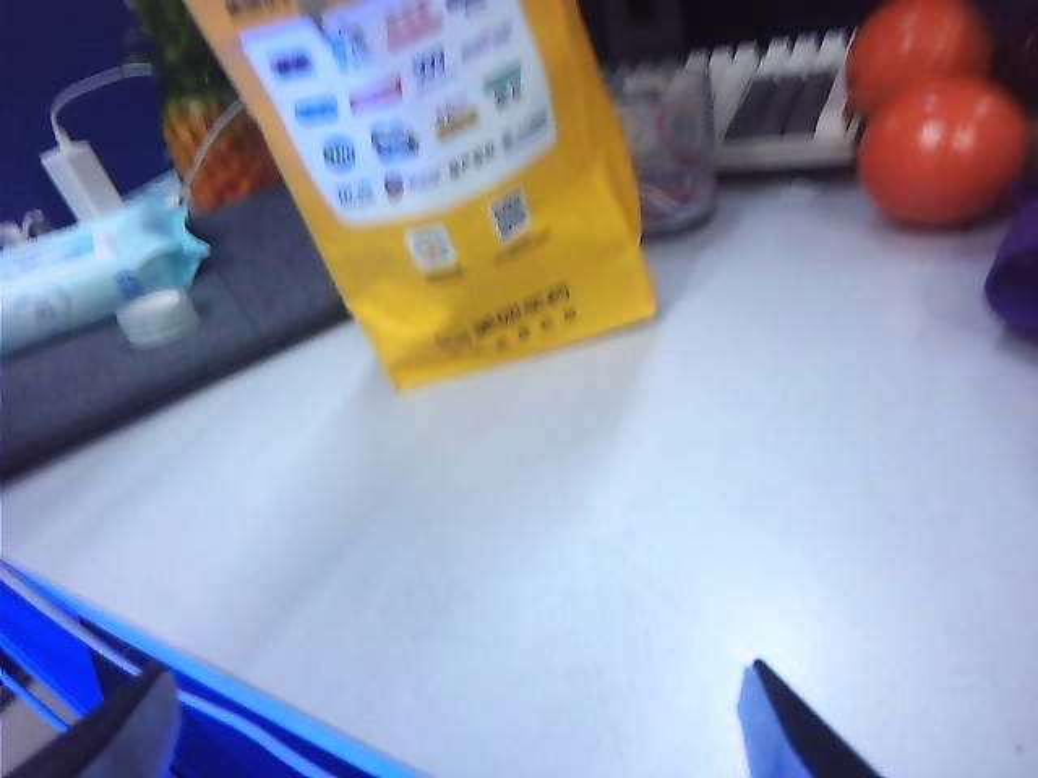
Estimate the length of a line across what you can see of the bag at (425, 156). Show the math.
Physical size ≈ 15.7 cm
Edges: (295, 198), (607, 98)
Size in the image = √((607 − 295)² + (198 − 98)²) = 328 px
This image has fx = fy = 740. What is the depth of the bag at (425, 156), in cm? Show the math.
Depth = focal length × physical size ÷ size in the image = 740 × 15.7 ÷ 328 = 35.4 cm
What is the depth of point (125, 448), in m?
0.439
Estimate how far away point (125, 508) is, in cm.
38.9
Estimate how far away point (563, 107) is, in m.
0.338
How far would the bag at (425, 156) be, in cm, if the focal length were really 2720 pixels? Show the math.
Depth = focal length × physical size ÷ size in the image = 2720 × 15.7 ÷ 328 = 130.2 cm
